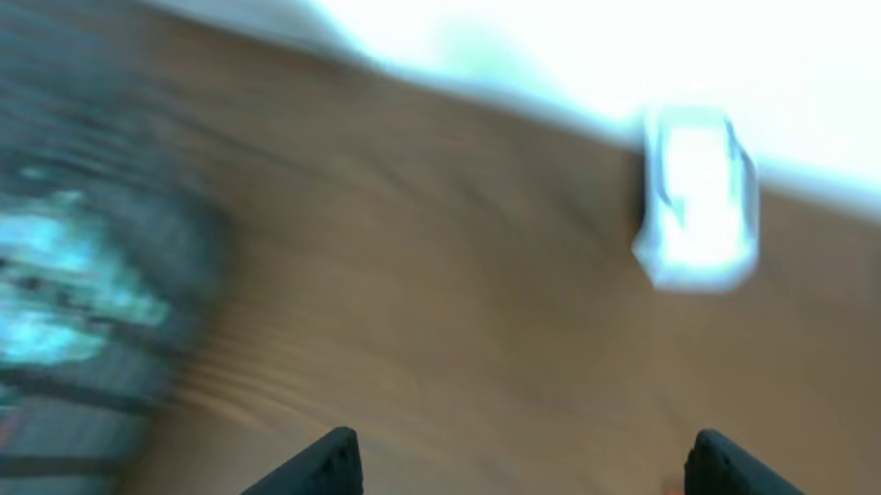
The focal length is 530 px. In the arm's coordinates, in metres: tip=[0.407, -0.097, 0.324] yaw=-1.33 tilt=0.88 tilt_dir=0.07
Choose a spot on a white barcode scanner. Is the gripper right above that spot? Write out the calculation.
White barcode scanner: at (695, 247)
Where the gripper would land: (424, 486)
Offset right in the picture ≈ 0.209 m
Offset up in the picture ≈ 0.191 m
Picture right, in the arm's axes = (cos(yaw), sin(yaw)) = (cos(-1.33), sin(-1.33)) = (0.238, -0.971)
Picture up, in the arm's axes = (-sin(yaw), cos(yaw)) = (0.971, 0.238)
Move = offset right × picture right + offset up × picture up = 0.209 × (0.238, -0.971) + 0.191 × (0.971, 0.238) = (0.235, -0.157) m
New position = tip + move = (0.407, -0.097) + (0.235, -0.157) = (0.642, -0.254) m
Length of the move = √(0.235² + (-0.157)²) = 0.283 m
Lined up (within 0.02 m)? 0.283 ≥ 0.02, so no
